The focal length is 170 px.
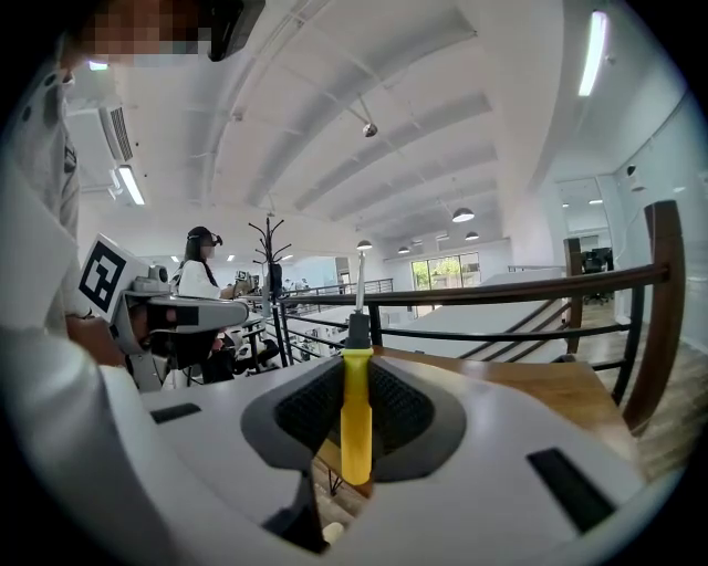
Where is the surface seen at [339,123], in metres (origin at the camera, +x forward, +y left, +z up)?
(2.360, 0.312, 2.798)

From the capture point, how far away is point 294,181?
13.201 ft

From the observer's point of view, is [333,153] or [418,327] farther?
[333,153]

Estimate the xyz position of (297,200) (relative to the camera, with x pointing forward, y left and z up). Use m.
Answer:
(5.078, 1.960, 2.597)

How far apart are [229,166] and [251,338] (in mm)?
3657

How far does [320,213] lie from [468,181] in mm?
5063

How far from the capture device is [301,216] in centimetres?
573.8

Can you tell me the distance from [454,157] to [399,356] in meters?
4.708

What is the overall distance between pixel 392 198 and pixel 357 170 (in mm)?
1807

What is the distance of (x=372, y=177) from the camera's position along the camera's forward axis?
4.184 meters

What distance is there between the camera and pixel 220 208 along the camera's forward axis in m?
4.047

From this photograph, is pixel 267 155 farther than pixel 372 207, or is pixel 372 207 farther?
pixel 372 207

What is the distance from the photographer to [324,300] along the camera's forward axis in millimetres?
1367

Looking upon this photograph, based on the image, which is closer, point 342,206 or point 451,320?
point 451,320

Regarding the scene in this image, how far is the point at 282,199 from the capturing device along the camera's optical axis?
477.8cm

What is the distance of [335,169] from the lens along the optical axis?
3801mm

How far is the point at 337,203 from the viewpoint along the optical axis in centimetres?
544.7

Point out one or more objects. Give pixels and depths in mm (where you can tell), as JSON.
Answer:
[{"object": "screwdriver", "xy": [355, 410]}, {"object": "dark railing", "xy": [498, 292], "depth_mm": 602}]
